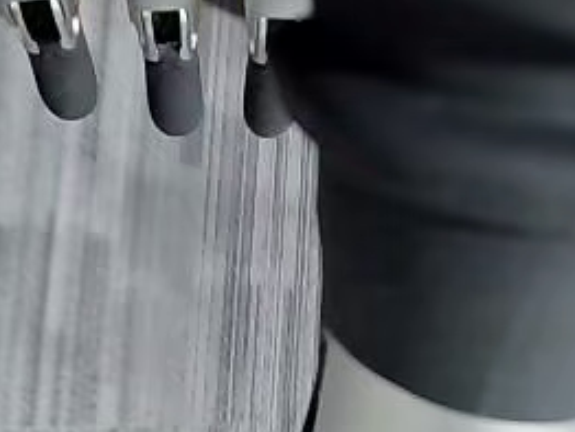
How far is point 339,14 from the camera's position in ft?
0.207

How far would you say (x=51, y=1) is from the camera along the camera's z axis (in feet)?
0.483

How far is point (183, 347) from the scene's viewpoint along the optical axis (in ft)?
2.277

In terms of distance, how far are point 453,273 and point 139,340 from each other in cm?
62.9

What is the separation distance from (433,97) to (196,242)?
26.34 inches

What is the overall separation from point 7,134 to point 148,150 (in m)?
0.147

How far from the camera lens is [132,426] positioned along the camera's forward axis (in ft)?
2.128

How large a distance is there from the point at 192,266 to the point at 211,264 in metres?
0.026

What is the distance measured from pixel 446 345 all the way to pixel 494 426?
0.039 ft

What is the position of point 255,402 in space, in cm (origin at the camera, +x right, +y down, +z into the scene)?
(-3.6, 21.5, 74.0)

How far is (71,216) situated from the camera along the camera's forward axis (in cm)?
63.1

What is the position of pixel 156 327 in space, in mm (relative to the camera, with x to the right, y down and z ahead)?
(-137, 117, 676)

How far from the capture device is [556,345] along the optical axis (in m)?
0.072

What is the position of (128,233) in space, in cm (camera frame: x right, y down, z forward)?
(-16.3, 1.8, 66.9)

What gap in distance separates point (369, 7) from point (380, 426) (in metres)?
0.047

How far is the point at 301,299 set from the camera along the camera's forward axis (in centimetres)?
79.7

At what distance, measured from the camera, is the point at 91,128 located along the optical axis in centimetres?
65.8

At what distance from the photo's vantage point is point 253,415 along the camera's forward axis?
0.736 m
